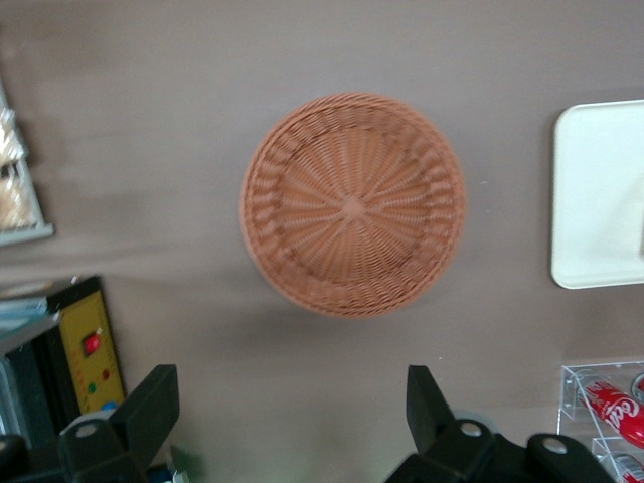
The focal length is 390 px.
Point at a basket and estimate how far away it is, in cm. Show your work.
Pixel: (354, 190)
Edges: (240, 205), (464, 205)
Size in pixels = 464 - 240 = 224 px
True size ≈ 29.1 cm
Distance from the camera = focal length · true size / size in pixels = 390 · 29.1 / 224 = 50.7 cm
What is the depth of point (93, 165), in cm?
54.2
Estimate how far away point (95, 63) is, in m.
0.519
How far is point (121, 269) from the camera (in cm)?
57.0
